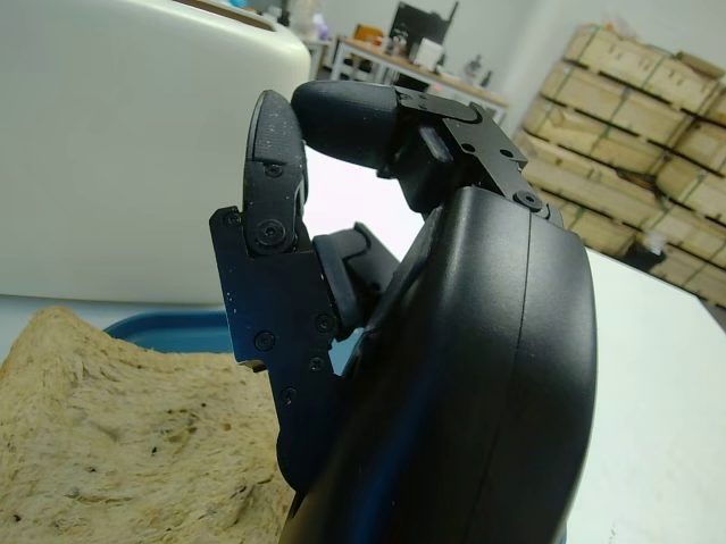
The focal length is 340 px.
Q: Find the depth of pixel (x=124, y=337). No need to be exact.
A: Approximately 19cm
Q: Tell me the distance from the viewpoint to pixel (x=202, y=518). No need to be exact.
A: Approximately 13cm
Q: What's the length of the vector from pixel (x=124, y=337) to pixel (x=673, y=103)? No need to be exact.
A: Approximately 327cm
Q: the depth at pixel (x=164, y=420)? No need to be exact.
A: Approximately 16cm
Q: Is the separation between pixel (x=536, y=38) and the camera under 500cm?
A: Yes
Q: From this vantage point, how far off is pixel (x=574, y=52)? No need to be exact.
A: Approximately 245cm
